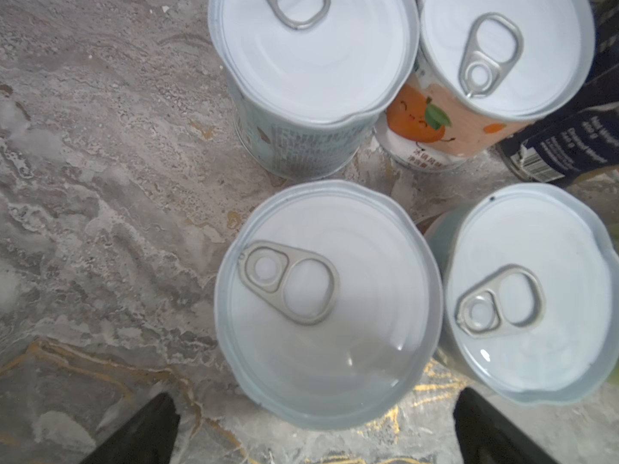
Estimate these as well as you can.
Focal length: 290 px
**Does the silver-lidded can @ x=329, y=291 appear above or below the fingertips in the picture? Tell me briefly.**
In the picture, the silver-lidded can @ x=329, y=291 is above the fingertips.

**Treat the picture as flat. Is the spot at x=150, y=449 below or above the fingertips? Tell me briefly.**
The spot at x=150, y=449 appears below the fingertips in the picture.

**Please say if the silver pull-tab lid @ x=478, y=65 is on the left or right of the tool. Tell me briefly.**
Right.

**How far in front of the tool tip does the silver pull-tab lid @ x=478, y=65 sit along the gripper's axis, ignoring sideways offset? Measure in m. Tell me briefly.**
0.065 m from the fingertips.

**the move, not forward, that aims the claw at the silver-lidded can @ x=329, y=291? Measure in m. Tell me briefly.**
0.006 m right and 0.033 m up.

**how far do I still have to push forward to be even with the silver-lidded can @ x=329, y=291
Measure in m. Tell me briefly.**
0.015 m more.

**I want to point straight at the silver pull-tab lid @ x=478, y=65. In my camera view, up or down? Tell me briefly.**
Move up in the image.

